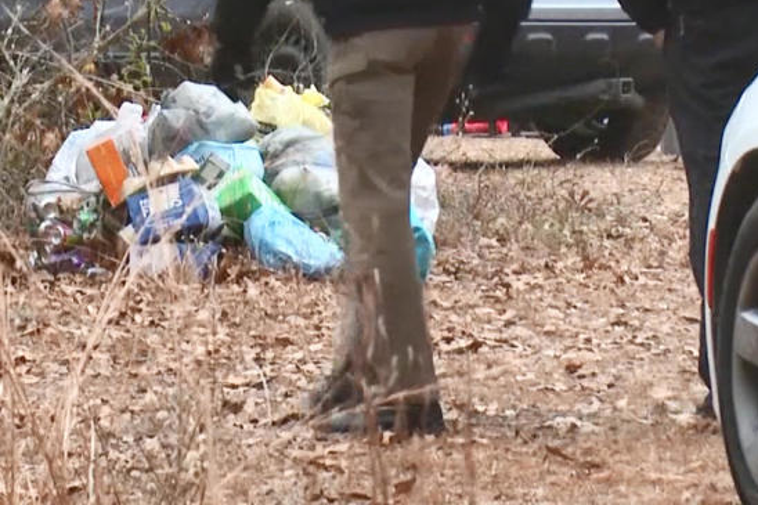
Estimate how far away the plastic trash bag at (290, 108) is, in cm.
1981.2
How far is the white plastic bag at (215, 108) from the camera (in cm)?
1892.2
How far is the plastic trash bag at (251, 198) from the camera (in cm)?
1817.2
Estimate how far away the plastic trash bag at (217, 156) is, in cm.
1853.1
